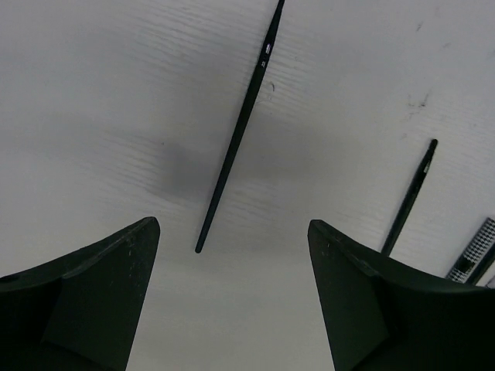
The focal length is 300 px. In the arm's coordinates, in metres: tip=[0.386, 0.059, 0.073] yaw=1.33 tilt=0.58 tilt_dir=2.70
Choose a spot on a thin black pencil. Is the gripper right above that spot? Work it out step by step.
Thin black pencil: pixel (258, 73)
Going straight down, the gripper lands at: (225, 191)
Offset right in the image ≈ 0.019 m
Offset up in the image ≈ 0.073 m
Image right, in the arm's axes = (cos(yaw), sin(yaw)) = (cos(1.33), sin(1.33)) = (0.238, 0.971)
Image up, in the arm's axes = (-sin(yaw), cos(yaw)) = (-0.971, 0.238)
Move = offset right × image right + offset up × image up = 0.019 × (0.238, 0.971) + 0.073 × (-0.971, 0.238) = (-0.066, 0.036) m
Goal = tip + move = (0.386, 0.059) + (-0.066, 0.036) = (0.320, 0.095) m
Length of the move = √((-0.066)² + 0.036²) = 0.075 m
Lined up (within 0.02 m)? 0.075 ≥ 0.02, so no
